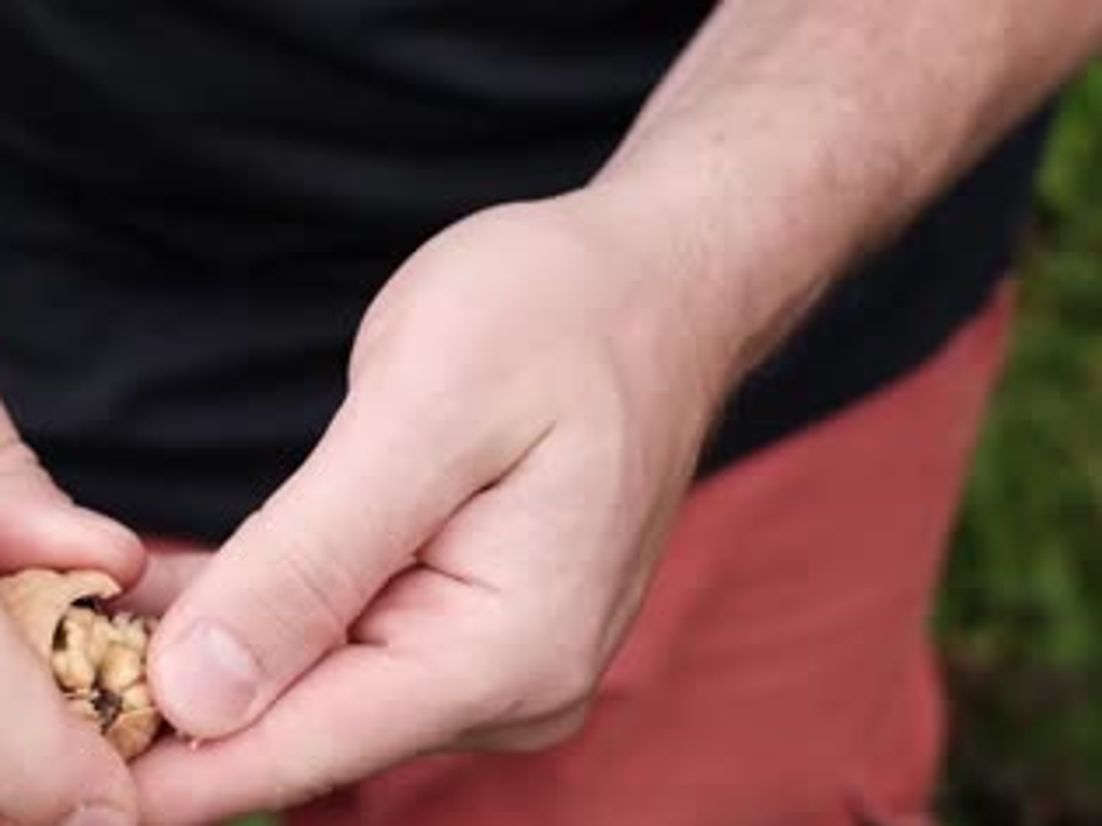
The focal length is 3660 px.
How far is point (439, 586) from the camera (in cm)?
63.9
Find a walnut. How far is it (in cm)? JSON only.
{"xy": [89, 649], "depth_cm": 63.1}
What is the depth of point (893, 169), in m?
0.70
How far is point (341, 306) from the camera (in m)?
0.76
